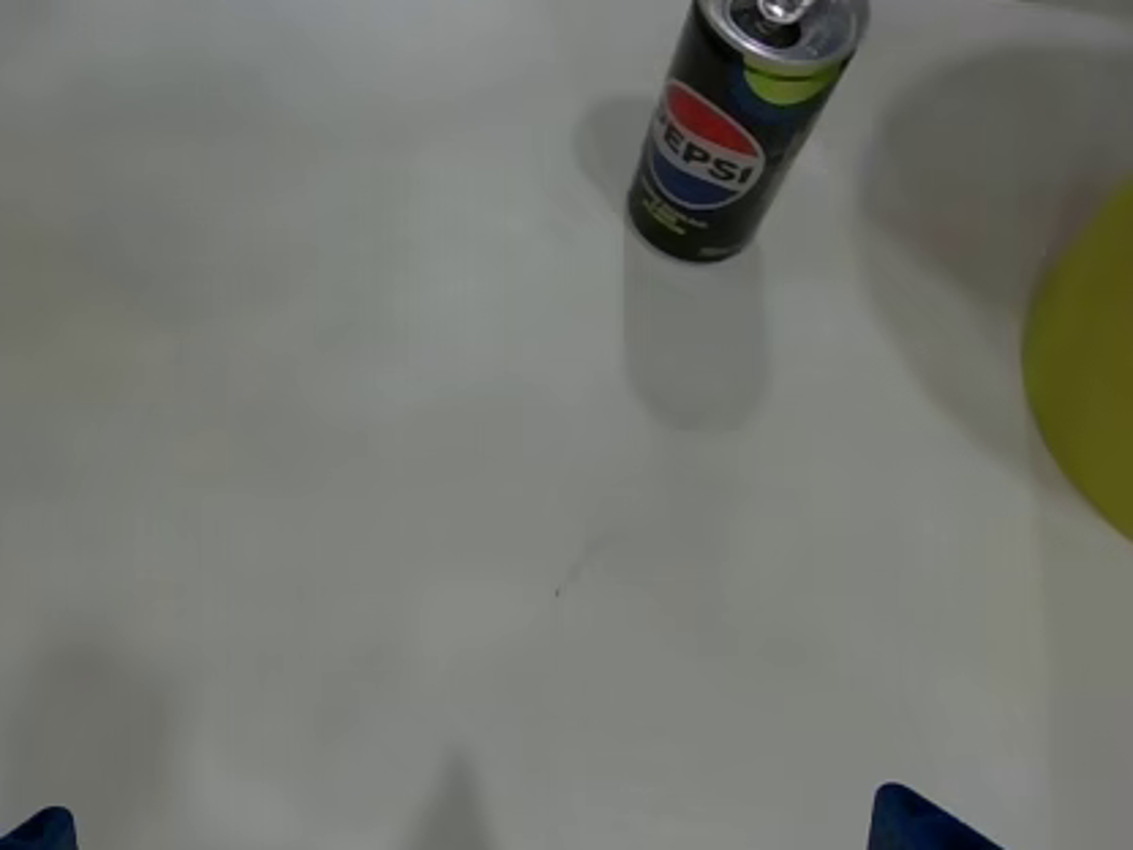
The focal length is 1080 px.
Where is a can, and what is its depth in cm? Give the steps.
Position in the image: (763, 42)
Edge pixels: (671, 63), (807, 132)
Apparent span = √((807 - 671)² + (132 - 63)²) = 153 px
True span ≈ 4.8 cm
Depth = focal length × true span / apparent span = 1080 × 4.8 / 153 = 33.9 cm
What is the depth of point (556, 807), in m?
0.324
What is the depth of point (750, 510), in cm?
36.8
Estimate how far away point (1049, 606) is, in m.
0.368
